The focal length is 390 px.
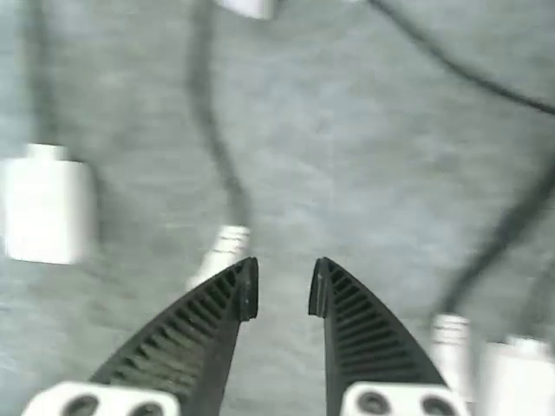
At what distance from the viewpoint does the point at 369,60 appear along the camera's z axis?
0.184 metres

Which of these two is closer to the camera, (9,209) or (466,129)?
(466,129)

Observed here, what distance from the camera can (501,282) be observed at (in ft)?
0.644

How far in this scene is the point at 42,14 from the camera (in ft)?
0.621

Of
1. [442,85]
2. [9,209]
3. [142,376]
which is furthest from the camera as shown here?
[9,209]

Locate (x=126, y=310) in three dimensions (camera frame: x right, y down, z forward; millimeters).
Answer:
(-87, 55, 212)

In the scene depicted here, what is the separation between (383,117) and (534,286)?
113 millimetres

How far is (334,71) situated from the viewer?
0.186 metres

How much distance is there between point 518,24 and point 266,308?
0.181m

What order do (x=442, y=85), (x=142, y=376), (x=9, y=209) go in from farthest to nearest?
(x=9, y=209)
(x=442, y=85)
(x=142, y=376)

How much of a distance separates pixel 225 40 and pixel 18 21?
10.3 centimetres

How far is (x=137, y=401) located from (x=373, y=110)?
158 millimetres

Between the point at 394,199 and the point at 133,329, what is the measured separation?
154 millimetres

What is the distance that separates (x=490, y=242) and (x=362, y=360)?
0.135 meters

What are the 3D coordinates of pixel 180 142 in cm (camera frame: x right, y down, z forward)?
(-5.3, -3.3, 19.5)

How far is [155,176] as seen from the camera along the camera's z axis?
0.652ft

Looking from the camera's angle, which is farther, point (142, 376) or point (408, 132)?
point (408, 132)

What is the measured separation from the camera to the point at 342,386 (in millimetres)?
79

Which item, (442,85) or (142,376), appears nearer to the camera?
(142,376)

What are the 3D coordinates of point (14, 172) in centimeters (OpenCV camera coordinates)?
(-13.0, -1.8, 18.6)

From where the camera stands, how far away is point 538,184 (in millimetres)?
187

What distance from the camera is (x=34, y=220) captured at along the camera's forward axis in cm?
18.8

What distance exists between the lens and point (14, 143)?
7.90 inches
